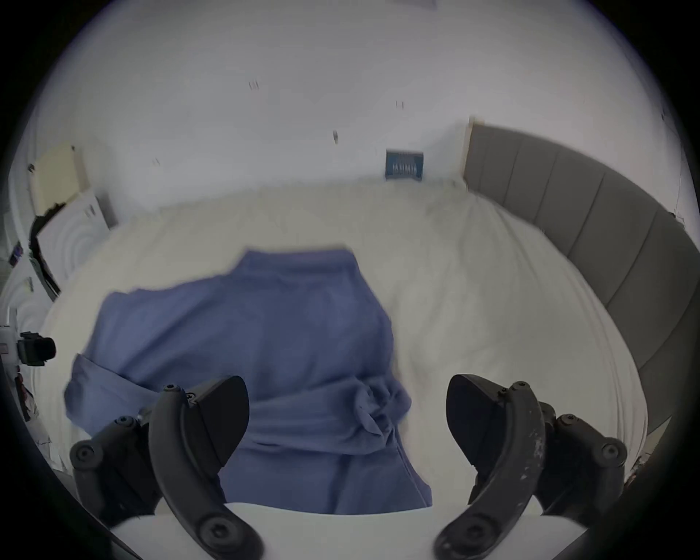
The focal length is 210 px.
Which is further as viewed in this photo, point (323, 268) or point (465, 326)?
point (323, 268)

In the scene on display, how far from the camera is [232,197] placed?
69.8 cm

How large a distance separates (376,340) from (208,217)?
0.65 meters

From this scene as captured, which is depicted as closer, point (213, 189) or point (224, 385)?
point (224, 385)

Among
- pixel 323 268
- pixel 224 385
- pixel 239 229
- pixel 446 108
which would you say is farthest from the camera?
pixel 446 108

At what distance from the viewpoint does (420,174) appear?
2.814ft

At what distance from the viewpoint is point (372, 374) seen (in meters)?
0.21

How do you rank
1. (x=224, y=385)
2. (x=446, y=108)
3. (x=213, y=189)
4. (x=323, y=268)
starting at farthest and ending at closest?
(x=213, y=189) → (x=446, y=108) → (x=323, y=268) → (x=224, y=385)

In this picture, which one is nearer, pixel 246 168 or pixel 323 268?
pixel 323 268

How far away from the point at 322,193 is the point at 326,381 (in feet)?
1.98

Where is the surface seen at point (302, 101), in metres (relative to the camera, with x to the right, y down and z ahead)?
(-0.194, -0.730, 0.620)

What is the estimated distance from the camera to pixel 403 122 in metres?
0.70

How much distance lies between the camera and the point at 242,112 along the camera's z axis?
1.997ft

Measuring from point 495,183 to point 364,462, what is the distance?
31.94 inches

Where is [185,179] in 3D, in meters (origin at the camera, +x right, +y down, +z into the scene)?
(-0.844, -0.517, 0.753)

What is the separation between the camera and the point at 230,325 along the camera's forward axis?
24.6 centimetres

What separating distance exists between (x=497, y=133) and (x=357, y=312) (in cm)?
79.5

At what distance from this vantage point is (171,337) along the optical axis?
0.22m

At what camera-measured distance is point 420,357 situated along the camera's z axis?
0.728 feet

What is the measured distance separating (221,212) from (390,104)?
2.570 feet

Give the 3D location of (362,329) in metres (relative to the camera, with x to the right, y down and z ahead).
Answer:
(0.015, 0.059, 0.247)

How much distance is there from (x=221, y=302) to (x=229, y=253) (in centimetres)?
14.6

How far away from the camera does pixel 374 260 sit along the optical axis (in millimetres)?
350
